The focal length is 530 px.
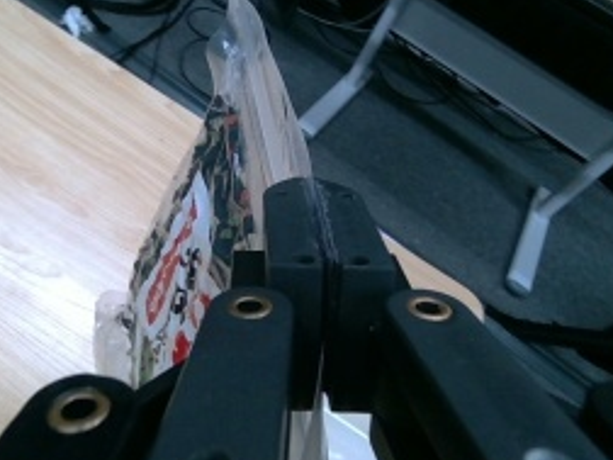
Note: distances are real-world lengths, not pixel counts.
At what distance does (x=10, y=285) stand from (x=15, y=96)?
207 mm

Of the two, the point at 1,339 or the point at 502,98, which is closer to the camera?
the point at 1,339

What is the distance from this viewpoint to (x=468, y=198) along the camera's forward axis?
1623 mm

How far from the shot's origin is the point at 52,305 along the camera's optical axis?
391 millimetres

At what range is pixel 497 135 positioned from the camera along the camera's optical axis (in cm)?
187.1

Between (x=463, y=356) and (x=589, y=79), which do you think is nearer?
(x=463, y=356)

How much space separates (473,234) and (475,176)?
9.59 inches

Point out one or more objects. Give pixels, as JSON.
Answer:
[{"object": "thin bag", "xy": [234, 156]}]

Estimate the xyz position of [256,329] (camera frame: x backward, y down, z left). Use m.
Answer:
(-0.068, 0.013, 0.006)

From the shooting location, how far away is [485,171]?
172.8 centimetres

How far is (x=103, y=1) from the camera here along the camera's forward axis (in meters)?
1.51

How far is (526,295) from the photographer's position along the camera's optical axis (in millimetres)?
1469

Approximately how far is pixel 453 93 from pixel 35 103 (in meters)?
1.68

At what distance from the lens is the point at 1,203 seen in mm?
419

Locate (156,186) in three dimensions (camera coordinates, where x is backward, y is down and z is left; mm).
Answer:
(-487, -41, 141)

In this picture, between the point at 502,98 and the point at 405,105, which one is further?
the point at 405,105

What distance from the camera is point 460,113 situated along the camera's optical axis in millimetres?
1871

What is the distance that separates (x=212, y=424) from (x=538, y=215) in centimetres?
172.8
